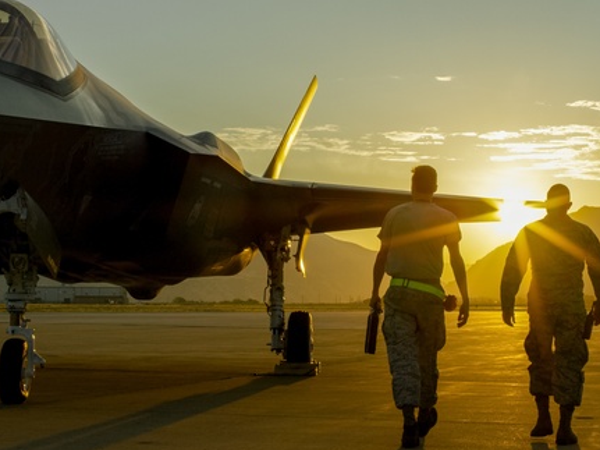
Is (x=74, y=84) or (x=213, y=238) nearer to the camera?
(x=74, y=84)

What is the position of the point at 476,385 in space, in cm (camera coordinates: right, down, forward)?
(207, 188, 1222)

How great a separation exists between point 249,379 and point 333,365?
9.95 ft

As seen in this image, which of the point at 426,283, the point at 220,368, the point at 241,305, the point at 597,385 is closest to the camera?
the point at 426,283

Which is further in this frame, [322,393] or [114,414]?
[322,393]

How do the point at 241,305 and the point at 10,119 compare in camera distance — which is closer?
the point at 10,119

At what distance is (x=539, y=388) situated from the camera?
804cm

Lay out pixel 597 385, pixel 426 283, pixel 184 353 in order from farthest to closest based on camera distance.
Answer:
pixel 184 353 → pixel 597 385 → pixel 426 283

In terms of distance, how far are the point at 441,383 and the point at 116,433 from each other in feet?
17.8

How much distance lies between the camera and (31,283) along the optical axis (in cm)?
1045

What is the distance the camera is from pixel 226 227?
44.4 ft

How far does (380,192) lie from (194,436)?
7616 mm

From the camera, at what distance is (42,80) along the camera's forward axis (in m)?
10.0

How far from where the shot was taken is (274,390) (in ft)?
38.5

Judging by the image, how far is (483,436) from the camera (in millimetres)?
7877

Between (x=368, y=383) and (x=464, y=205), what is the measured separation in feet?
15.1

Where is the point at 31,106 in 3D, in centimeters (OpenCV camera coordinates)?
(-249, -109, 956)

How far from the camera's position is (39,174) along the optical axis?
9.85 meters

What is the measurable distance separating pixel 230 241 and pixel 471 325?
72.2 feet

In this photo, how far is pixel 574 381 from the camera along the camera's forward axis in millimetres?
7813

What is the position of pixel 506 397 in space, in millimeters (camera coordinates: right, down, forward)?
(2122, 1780, 10756)

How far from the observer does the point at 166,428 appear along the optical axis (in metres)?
8.26

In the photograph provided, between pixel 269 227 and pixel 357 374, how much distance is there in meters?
2.44
